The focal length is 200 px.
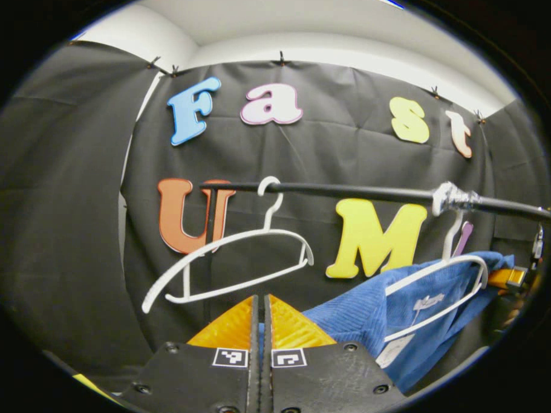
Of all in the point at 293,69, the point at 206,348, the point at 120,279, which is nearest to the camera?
the point at 206,348

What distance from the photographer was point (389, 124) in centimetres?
55.6

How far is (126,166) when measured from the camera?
0.60 metres

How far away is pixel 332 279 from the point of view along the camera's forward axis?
0.54 metres

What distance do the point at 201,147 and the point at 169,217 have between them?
300 mm

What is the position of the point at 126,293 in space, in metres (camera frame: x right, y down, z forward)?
(-0.600, 0.400, 0.529)

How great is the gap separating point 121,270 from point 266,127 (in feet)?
2.66

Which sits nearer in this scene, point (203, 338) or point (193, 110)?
point (203, 338)

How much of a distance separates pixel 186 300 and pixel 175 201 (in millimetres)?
516

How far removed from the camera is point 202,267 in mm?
588

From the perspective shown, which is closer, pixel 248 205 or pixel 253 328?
pixel 253 328

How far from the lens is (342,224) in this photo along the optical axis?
545 mm

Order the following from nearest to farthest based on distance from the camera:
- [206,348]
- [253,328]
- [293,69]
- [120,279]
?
[206,348]
[253,328]
[120,279]
[293,69]

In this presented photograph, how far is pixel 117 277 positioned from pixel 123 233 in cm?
21.1

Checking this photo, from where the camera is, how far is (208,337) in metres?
0.07

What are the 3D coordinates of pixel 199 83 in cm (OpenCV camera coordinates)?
(-31.5, -60.5, 62.2)

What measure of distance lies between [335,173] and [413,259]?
425mm

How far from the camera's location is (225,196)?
0.58 m

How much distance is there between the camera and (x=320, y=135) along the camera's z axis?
1.883 ft

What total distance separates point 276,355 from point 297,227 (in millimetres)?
502

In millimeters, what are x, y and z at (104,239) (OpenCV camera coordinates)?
(-616, 130, 483)

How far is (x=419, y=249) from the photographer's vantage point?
50.3 cm

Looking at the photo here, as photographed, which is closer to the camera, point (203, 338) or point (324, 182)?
point (203, 338)
